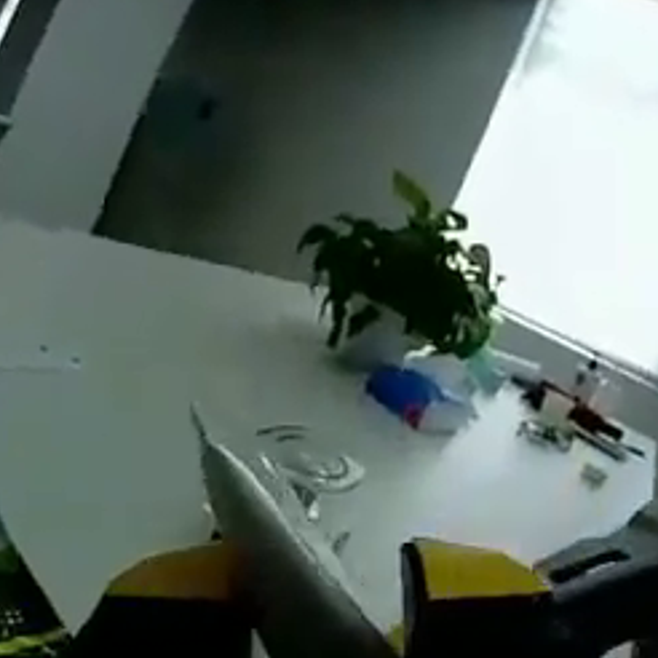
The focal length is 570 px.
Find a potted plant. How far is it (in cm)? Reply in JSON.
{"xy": [410, 284], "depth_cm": 99.5}
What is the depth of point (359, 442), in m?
0.679
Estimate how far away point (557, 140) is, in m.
2.462
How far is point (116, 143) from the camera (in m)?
3.026
